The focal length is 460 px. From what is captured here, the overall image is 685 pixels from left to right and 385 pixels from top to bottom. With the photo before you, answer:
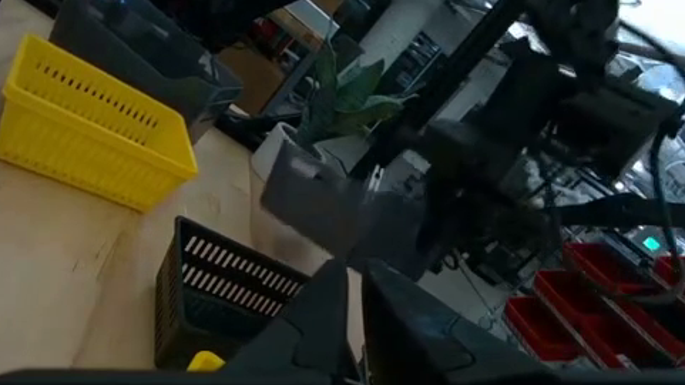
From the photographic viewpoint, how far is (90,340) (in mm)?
269

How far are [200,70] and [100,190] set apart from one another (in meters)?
0.338

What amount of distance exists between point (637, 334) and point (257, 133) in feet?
10.792

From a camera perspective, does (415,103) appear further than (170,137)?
Yes

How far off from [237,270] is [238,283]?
0.013 metres

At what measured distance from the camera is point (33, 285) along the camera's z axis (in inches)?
10.63

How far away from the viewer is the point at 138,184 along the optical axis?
38.9 centimetres

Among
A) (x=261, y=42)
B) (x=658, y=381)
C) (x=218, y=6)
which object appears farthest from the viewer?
(x=261, y=42)

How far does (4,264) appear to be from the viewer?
0.876 feet

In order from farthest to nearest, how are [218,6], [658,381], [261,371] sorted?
[218,6] → [261,371] → [658,381]

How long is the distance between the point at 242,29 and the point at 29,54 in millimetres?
316

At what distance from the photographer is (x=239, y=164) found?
68.0 centimetres

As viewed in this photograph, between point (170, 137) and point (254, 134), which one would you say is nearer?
point (170, 137)

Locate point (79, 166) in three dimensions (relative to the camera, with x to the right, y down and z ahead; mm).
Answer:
(-212, -21, 357)

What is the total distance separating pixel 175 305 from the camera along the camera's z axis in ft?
0.944

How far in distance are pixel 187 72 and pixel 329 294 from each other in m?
0.654

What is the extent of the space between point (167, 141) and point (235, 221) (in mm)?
125

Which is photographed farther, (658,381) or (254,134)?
(254,134)

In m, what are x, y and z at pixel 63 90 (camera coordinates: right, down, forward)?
(-0.254, -0.093, 0.404)

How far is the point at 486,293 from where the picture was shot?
11.995ft

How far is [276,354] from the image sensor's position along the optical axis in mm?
61

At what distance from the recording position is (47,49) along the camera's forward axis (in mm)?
384

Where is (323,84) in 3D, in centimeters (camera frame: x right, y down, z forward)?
(-2.8, -15.7, 67.8)
